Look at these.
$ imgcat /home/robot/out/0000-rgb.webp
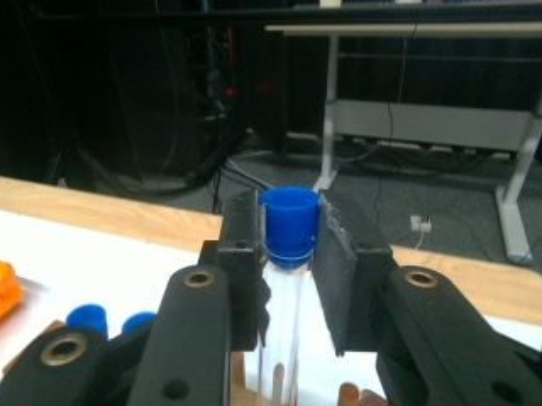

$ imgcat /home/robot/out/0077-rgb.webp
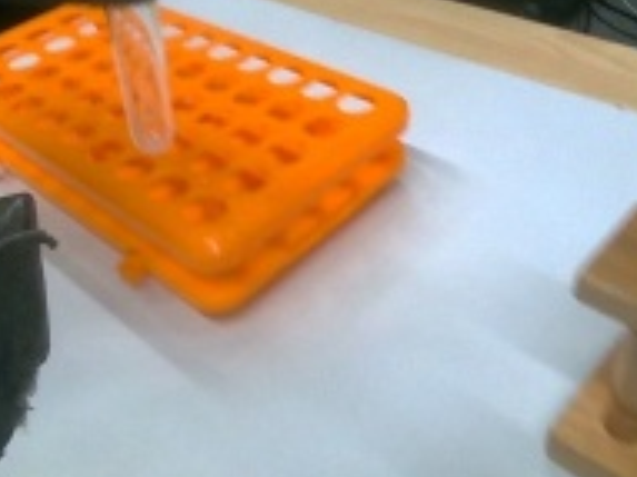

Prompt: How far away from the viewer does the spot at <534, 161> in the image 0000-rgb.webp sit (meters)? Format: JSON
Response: {"value_m": 1.91}

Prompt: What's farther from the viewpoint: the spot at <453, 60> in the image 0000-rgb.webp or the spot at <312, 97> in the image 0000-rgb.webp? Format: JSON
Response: {"value": "spot at <312, 97> in the image 0000-rgb.webp"}

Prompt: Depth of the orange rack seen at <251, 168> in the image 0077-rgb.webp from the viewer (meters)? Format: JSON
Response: {"value_m": 0.29}

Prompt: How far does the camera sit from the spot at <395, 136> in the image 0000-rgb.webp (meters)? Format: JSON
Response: {"value_m": 1.60}

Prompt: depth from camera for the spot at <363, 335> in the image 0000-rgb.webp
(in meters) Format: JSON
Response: {"value_m": 0.08}

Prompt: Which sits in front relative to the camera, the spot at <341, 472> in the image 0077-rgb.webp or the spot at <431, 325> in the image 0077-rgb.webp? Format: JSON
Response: {"value": "spot at <341, 472> in the image 0077-rgb.webp"}

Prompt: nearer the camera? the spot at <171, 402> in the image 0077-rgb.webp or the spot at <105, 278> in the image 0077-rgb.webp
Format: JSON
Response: {"value": "spot at <171, 402> in the image 0077-rgb.webp"}

